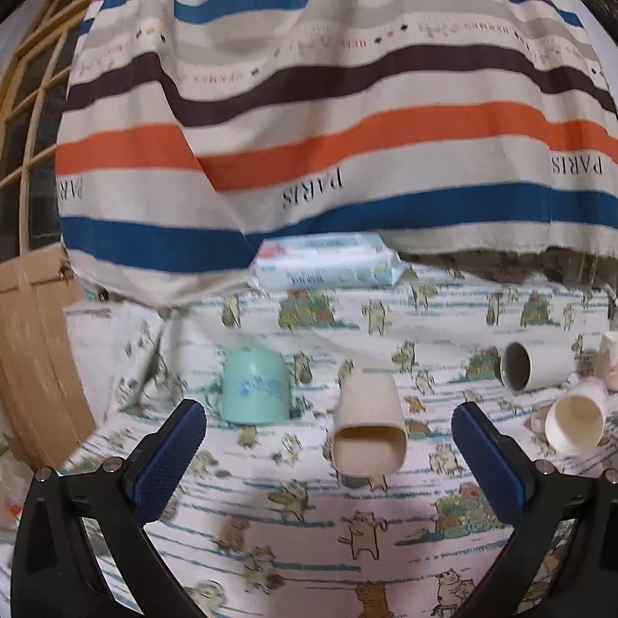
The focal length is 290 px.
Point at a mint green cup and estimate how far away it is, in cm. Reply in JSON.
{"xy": [255, 376], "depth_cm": 33.9}
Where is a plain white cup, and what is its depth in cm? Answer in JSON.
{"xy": [554, 359], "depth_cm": 34.6}
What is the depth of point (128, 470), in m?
0.060
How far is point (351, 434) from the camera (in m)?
0.308
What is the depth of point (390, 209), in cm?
43.7
